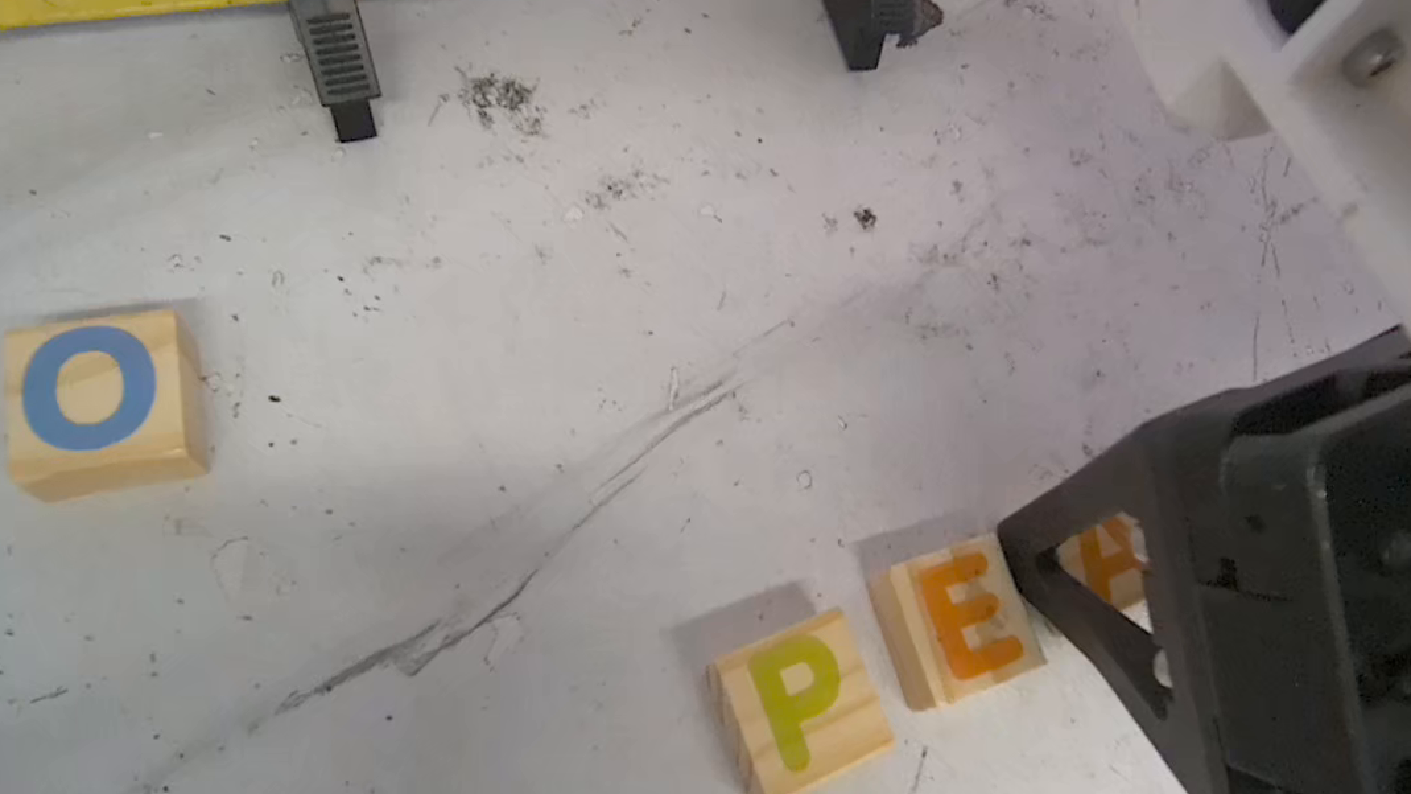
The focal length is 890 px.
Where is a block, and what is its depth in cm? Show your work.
Location: (98, 378)
Endpoints: (89, 319), (114, 488)
Size in pixels = sqrt((114 - 89)**2 + (488 - 319)**2) = 171 px
Actual size ~ 3.2 cm
Distance = focal length * actual size / size in pixels = 890 * 3.2 / 171 = 16.7 cm
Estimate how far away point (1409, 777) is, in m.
0.119
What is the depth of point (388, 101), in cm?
22.0
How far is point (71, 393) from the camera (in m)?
0.171
